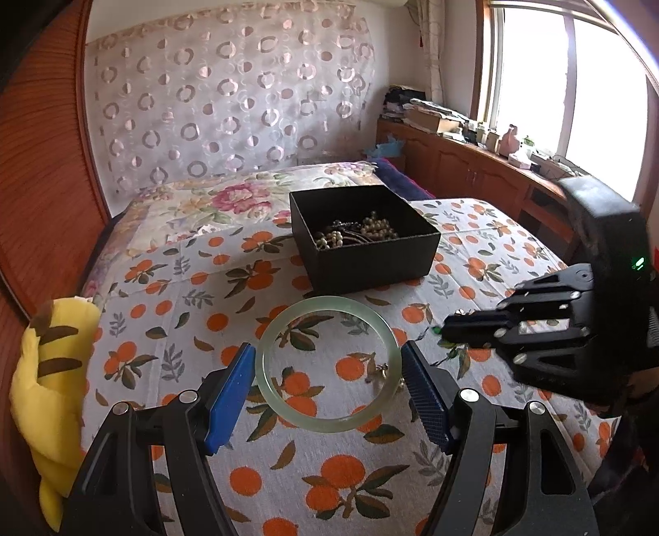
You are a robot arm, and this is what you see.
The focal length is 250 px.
Depth-wise, which is further back, the surface at <262, 235> or the surface at <493, 305>?
Answer: I'd go with the surface at <262, 235>.
How far is the surface at <262, 235> located from the surface at <320, 104>?
Answer: Roughly 197.2 cm.
What distance is there between the surface at <273, 387> and the surface at <398, 68>?
Answer: Best guess: 259.9 cm.
depth from camera for the surface at <477, 314>
Answer: Depth: 16.5 cm.
Compare the depth of the surface at <483, 344> and the surface at <398, 68>; which is closer to the camera?
Answer: Closer: the surface at <483, 344>
